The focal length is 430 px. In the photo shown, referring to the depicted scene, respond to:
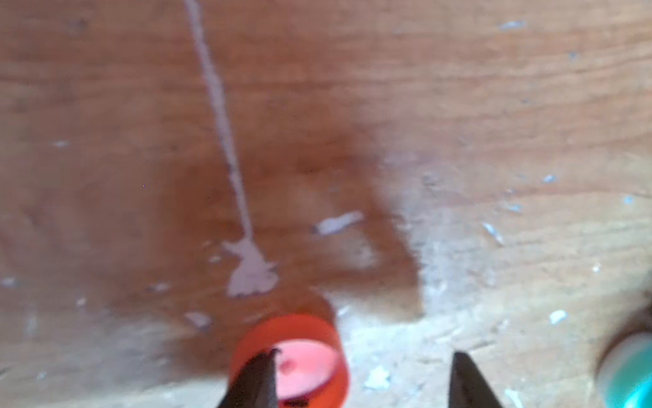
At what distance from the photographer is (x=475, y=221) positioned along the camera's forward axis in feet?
0.330

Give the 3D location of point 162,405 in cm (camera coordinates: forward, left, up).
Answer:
(10.5, 3.5, -4.0)

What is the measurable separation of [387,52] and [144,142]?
0.047m

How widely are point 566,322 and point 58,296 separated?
0.397 ft

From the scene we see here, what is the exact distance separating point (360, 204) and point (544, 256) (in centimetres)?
5.2

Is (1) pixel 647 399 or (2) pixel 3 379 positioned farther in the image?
(1) pixel 647 399

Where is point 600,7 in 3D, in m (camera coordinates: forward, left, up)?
(0.083, -0.058, 0.039)

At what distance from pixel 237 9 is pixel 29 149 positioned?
4.1cm

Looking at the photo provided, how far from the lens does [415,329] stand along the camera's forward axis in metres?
0.110

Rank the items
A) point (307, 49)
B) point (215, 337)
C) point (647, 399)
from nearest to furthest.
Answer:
point (307, 49)
point (215, 337)
point (647, 399)

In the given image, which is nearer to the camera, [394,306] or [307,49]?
[307,49]

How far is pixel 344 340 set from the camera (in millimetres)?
107

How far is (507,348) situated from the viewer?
120mm

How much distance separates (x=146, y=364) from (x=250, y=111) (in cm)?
5.6

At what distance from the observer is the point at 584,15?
0.273ft

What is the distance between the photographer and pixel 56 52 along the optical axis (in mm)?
71

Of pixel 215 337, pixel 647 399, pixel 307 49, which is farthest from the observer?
pixel 647 399

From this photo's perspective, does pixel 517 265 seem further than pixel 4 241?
Yes

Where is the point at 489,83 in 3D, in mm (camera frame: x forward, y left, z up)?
(86, -34, 24)

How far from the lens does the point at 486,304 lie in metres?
0.112

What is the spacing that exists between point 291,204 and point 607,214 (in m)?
0.080

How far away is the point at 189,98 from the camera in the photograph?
3.04 inches

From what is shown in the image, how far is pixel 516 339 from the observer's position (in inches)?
4.70
